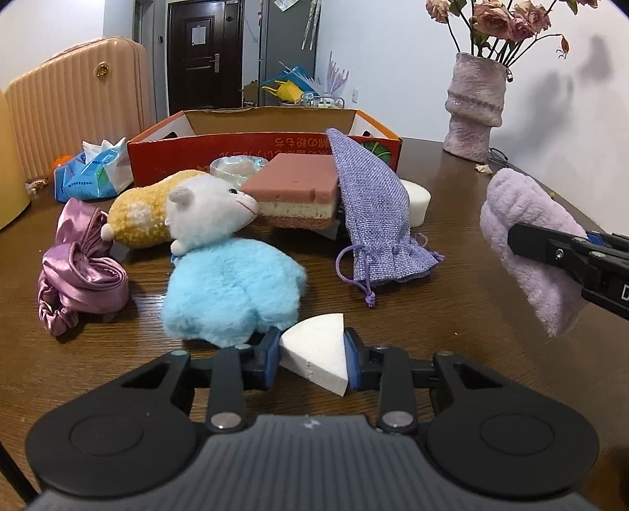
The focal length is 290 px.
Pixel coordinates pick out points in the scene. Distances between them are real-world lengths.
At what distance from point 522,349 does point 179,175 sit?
0.304 metres

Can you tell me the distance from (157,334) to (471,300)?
0.231 metres

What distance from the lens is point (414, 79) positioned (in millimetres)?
1027

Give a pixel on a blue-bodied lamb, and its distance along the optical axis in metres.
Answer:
[232,291], 0.156 metres

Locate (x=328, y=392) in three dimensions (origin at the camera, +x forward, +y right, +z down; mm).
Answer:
(145, 8, 69)

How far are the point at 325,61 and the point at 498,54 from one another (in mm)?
2212

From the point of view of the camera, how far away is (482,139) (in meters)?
0.526

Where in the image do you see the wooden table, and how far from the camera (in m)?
(452, 299), 0.210 m

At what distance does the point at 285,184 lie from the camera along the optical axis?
211 mm

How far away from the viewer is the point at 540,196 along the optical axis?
130mm

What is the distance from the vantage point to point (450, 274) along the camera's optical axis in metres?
0.234

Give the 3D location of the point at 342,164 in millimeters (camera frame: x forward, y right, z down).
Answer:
(223, 23, -78)

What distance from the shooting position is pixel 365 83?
1.504 meters

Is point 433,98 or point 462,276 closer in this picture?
point 462,276

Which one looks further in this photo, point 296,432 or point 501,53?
point 501,53

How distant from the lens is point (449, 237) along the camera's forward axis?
0.928 ft

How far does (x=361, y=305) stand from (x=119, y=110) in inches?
18.87

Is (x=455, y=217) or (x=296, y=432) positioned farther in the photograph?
(x=455, y=217)

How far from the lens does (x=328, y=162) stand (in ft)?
0.820
